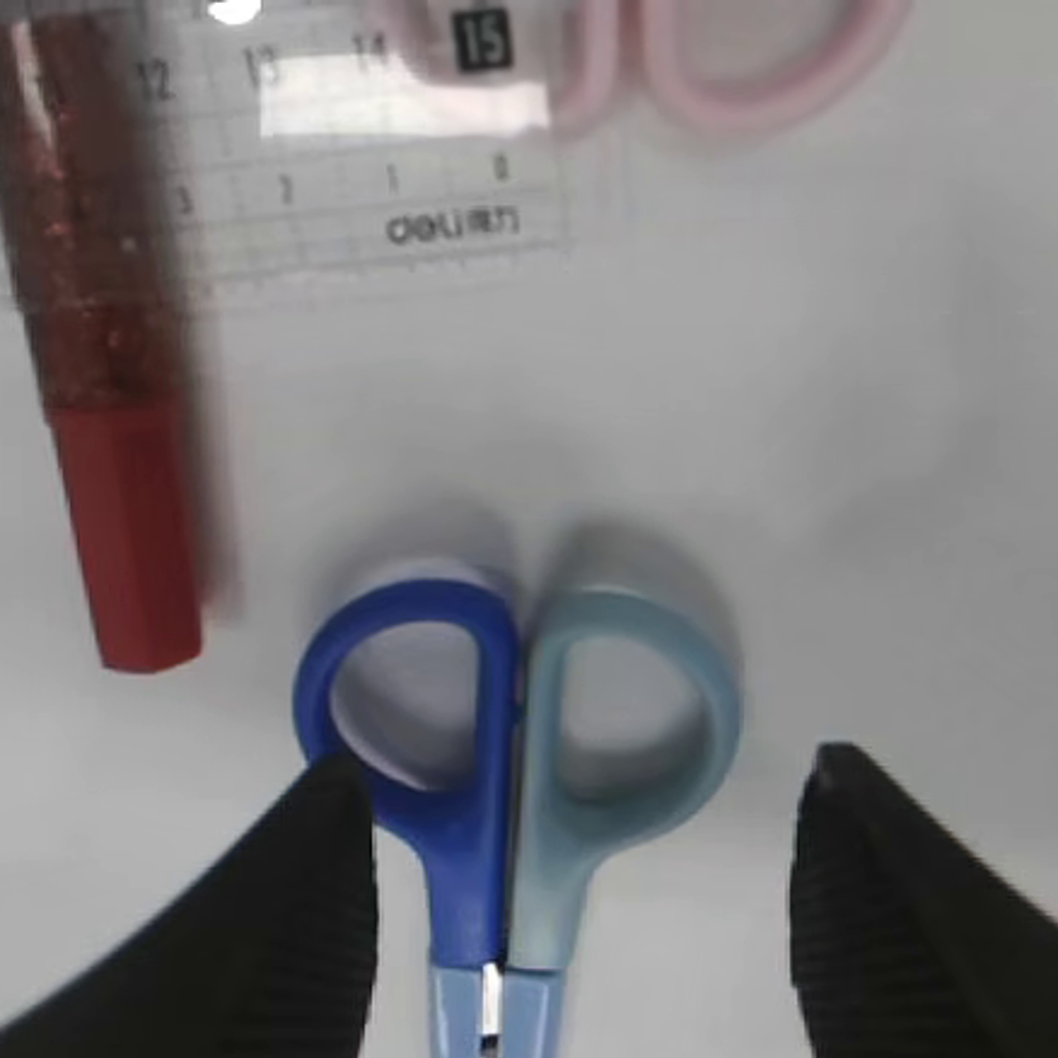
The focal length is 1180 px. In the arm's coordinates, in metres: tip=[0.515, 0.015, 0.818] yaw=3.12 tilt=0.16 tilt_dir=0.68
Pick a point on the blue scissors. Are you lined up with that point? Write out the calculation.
Blue scissors: pixel (513, 774)
Going straight down, the gripper lands at: (596, 651)
Gap right in the image ≈ -0.011 m
Gap up in the image ≈ -0.018 m
Image right, in the arm's axes = (cos(yaw), sin(yaw)) = (cos(3.12), sin(3.12)) = (-1.000, 0.022)
Image up, in the arm's axes = (-sin(yaw), cos(yaw)) = (-0.022, -1.000)
Move = gap right * image right + gap up * image up = -0.011 * (-1.000, 0.022) + (-0.018) * (-0.022, -1.000) = (0.011, 0.018) m
Goal = tip + move = (0.515, 0.015) + (0.011, 0.018) = (0.526, 0.033) m
Length of the move = sqrt(0.011^2 + 0.018^2) = 0.021 m
Lined up (within 0.02 m)? 0.021 >= 0.02, so no
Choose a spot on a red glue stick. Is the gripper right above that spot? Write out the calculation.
Red glue stick: pixel (102, 411)
Going straight down, the gripper lands at: (596, 651)
Gap right in the image ≈ -0.052 m
Gap up in the image ≈ 0.031 m
Image right, in the arm's axes = (cos(yaw), sin(yaw)) = (cos(3.12), sin(3.12)) = (-1.000, 0.022)
Image up, in the arm's axes = (-sin(yaw), cos(yaw)) = (-0.022, -1.000)
Move = gap right * image right + gap up * image up = -0.052 * (-1.000, 0.022) + 0.031 * (-0.022, -1.000) = (0.051, -0.032) m
Goal = tip + move = (0.515, 0.015) + (0.051, -0.032) = (0.566, -0.017) m
Length of the move = sqrt(0.051^2 + (-0.032)^2) = 0.060 m
Lined up (within 0.02 m)? 0.060 >= 0.02, so no
